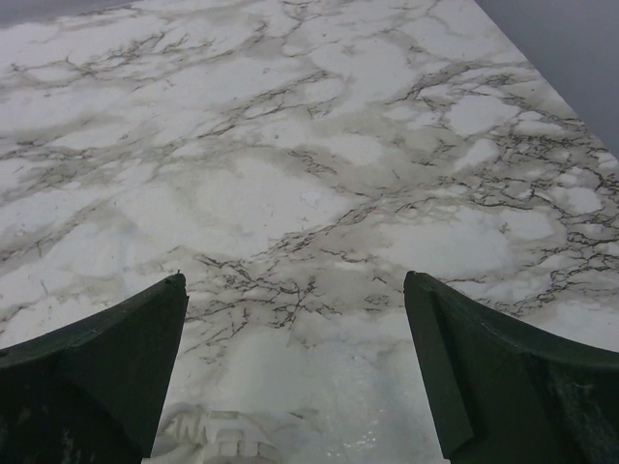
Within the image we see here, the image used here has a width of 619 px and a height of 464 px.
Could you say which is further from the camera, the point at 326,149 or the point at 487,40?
the point at 487,40

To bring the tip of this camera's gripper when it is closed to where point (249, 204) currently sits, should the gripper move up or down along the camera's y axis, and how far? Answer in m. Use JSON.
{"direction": "up", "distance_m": 0.040}

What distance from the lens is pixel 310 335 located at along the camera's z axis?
21.0 cm

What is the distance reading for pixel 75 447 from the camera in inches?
3.13

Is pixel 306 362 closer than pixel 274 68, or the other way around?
pixel 306 362

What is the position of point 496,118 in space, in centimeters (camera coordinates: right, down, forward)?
(14.2, -9.0, 29.1)

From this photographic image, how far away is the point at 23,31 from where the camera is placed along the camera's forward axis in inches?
15.65

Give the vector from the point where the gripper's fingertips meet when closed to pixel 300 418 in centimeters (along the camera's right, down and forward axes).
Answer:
(0.0, 7.2, 3.9)

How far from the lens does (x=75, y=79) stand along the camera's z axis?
0.347 meters

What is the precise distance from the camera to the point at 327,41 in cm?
35.7

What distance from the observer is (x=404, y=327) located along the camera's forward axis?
0.688ft

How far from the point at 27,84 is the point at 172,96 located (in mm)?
146

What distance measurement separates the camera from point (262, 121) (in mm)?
303

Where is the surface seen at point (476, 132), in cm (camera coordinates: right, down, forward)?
(12.3, -7.7, 28.4)

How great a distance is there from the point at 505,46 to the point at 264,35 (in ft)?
0.736

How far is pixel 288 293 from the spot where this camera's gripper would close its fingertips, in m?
0.077

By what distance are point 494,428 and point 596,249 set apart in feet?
0.667

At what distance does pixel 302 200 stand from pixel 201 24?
25.3 centimetres

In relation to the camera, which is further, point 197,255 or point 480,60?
point 480,60

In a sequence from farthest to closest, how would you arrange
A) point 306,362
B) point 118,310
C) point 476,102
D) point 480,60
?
1. point 480,60
2. point 476,102
3. point 306,362
4. point 118,310

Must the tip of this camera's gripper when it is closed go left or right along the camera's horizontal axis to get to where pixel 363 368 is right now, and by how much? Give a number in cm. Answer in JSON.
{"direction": "right", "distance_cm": 3.3}

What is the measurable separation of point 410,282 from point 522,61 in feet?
0.944

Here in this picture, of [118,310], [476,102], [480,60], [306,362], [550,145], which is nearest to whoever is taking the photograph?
[118,310]

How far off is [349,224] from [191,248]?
0.103 metres

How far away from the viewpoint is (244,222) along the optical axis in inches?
9.94

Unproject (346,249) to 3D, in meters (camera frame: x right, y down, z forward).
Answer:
(0.021, 0.010, 0.237)

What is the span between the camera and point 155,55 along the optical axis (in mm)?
361
